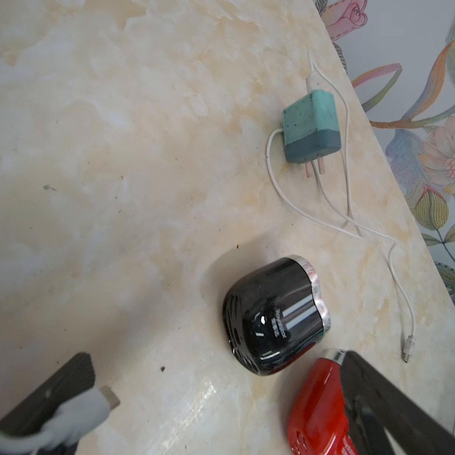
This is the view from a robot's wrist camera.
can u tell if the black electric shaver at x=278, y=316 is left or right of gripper right
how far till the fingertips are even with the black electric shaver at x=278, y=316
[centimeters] 5
